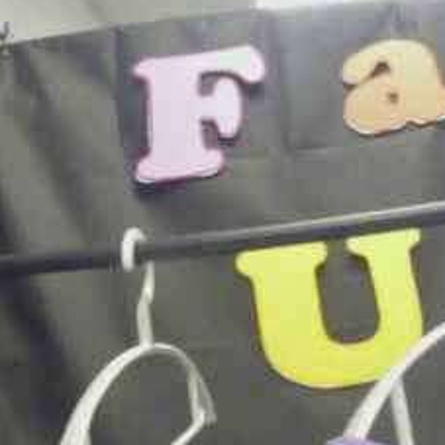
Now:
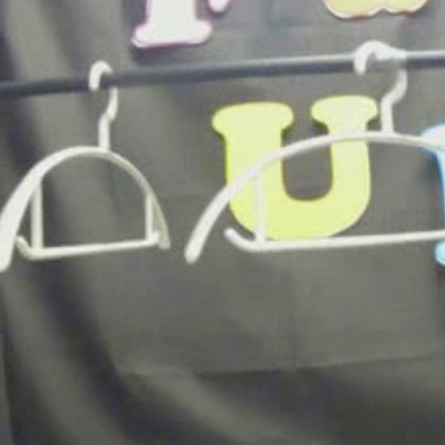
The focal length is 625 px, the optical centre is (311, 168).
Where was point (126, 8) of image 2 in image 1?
[125, 139]
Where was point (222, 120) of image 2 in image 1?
[247, 262]
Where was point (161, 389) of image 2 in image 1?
out of view
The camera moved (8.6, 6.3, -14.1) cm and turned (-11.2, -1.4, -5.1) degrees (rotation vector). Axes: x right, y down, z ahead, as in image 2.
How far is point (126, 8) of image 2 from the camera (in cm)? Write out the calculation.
Same point in image 1: (125, 139)
Lens distortion: too large to triangulate
Depth ≈ 140.1 cm
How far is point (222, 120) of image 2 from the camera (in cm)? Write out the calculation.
Same point in image 1: (247, 262)
Lens distortion: too large to triangulate
Depth ≈ 128.6 cm
